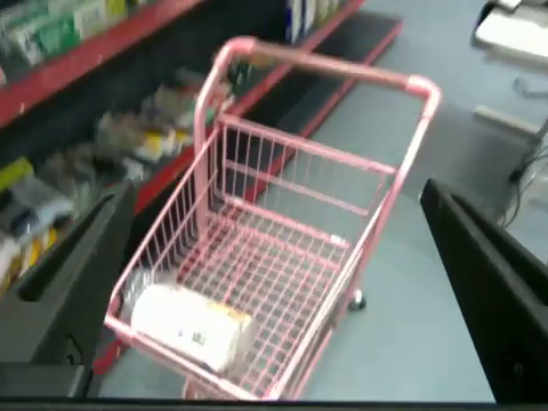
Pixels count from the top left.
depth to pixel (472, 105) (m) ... 2.14
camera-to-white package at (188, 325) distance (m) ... 0.53
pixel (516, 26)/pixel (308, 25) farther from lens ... pixel (308, 25)
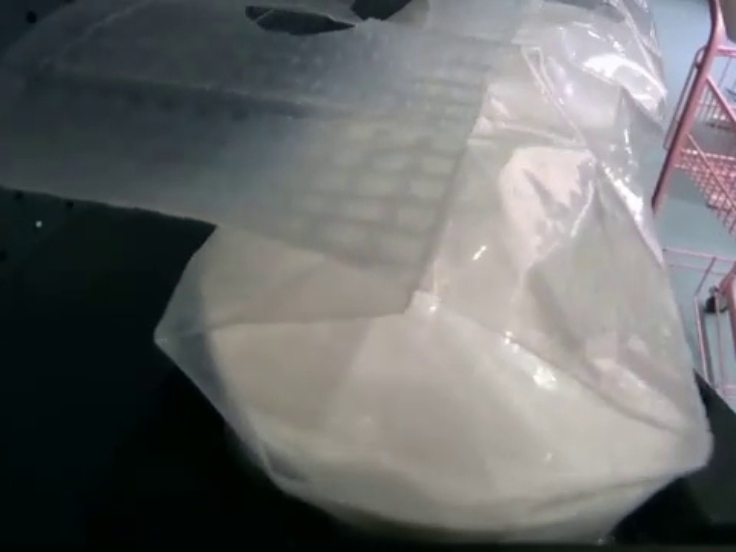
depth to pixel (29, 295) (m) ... 0.28
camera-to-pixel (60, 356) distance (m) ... 0.26
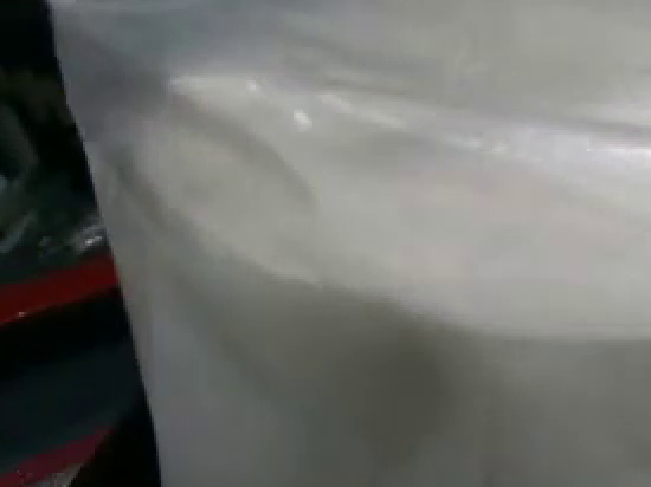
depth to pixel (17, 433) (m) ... 1.15
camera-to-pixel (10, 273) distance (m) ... 0.85
